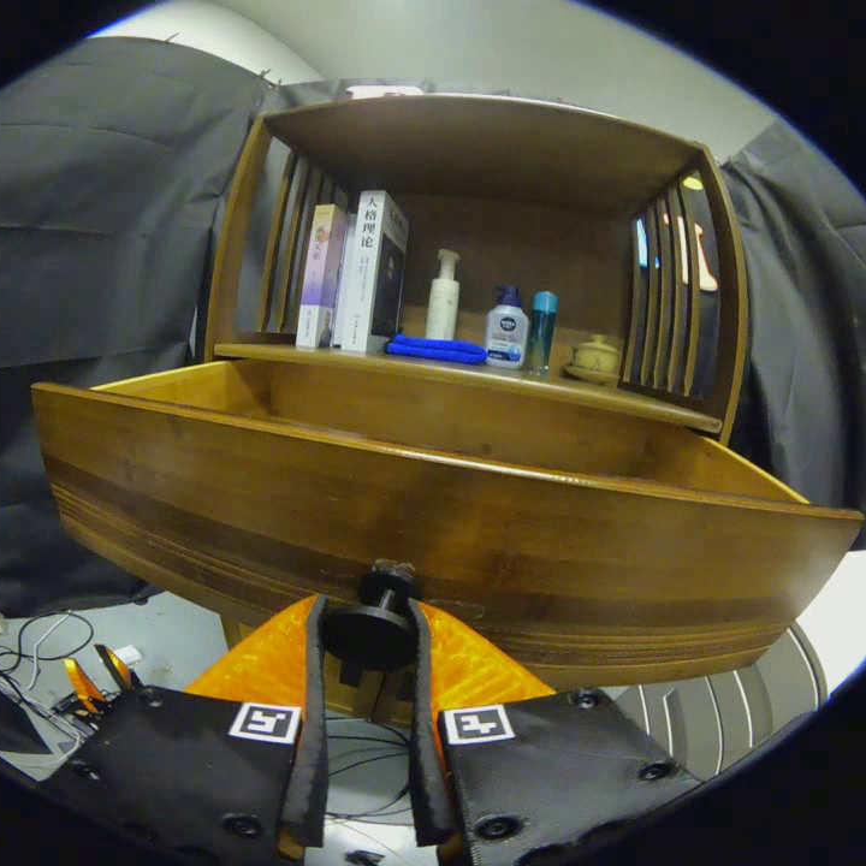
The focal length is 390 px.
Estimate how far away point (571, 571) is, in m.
0.14
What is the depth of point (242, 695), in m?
0.08
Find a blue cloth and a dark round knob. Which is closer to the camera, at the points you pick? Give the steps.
Blue cloth: at (438, 350), depth ≈ 51.3 cm
Dark round knob: at (377, 624), depth ≈ 12.6 cm
Compare the depths: 12.6 < 51.3
Closer to the camera: dark round knob
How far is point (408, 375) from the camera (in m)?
0.35
